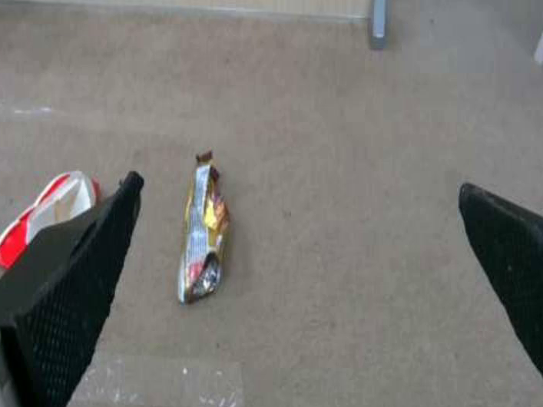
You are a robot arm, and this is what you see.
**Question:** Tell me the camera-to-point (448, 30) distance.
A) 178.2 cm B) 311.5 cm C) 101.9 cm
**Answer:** C

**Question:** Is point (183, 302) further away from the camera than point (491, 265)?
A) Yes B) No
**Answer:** A

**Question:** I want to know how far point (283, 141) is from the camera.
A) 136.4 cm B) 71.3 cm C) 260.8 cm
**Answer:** B

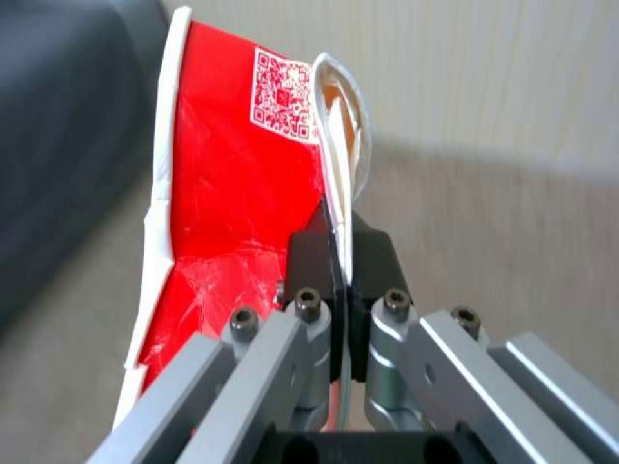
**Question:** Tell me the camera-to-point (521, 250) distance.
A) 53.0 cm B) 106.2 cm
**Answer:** A

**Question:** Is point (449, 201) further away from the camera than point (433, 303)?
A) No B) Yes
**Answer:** B

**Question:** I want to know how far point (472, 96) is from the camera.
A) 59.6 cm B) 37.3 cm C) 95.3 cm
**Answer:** A

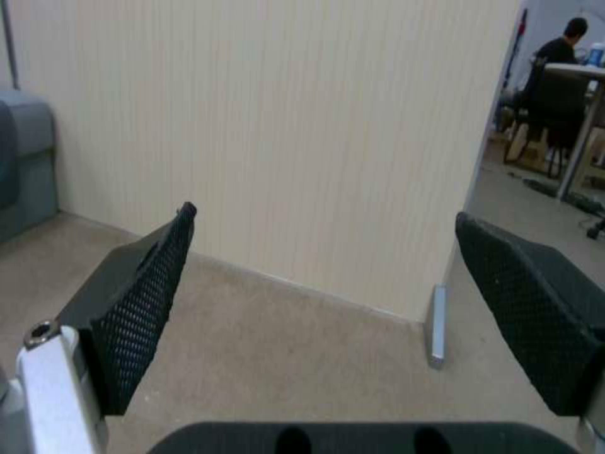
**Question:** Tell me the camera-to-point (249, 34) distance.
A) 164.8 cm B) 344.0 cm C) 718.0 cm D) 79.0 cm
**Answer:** D

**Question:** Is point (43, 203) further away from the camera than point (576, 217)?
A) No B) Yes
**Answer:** A

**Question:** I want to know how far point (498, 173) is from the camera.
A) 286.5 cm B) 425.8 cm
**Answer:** A

